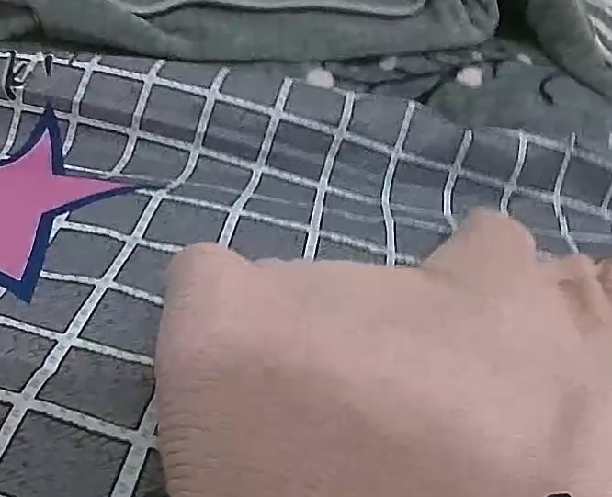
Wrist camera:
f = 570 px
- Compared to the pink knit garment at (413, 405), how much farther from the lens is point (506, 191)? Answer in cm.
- That's about 21.2 cm.
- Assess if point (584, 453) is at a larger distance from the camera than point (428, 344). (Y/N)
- N.
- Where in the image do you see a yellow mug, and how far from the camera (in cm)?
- I can't spot any yellow mug.
